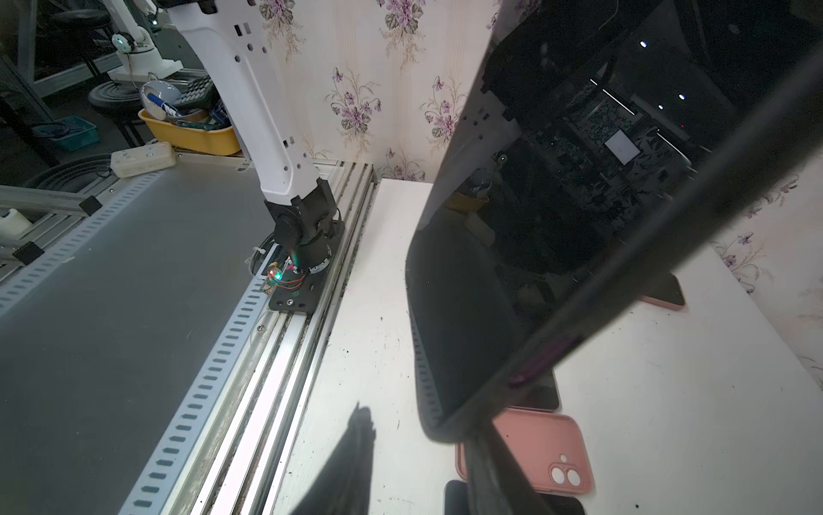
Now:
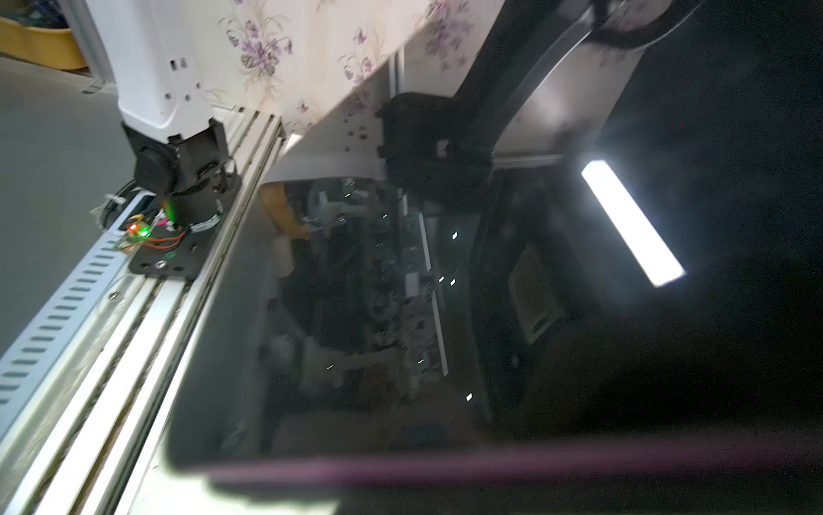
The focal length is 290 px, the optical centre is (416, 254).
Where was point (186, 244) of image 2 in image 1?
[306, 285]
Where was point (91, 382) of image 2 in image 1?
[248, 396]
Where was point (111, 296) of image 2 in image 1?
[258, 328]
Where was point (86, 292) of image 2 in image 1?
[243, 325]
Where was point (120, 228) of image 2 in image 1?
[262, 273]
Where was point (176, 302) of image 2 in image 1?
[301, 333]
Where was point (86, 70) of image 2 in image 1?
[240, 152]
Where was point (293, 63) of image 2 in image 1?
[381, 119]
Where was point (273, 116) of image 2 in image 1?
[366, 165]
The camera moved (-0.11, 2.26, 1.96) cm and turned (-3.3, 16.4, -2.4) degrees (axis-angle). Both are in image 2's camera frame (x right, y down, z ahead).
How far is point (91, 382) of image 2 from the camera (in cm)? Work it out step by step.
Same point in image 1: (248, 396)
Lens distortion: small, but non-square pixels can throw off triangulation
Depth ≈ 28.0 cm
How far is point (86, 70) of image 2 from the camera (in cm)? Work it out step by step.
Same point in image 1: (240, 152)
Lens distortion: small, but non-square pixels can throw off triangulation
Depth ≈ 54.3 cm
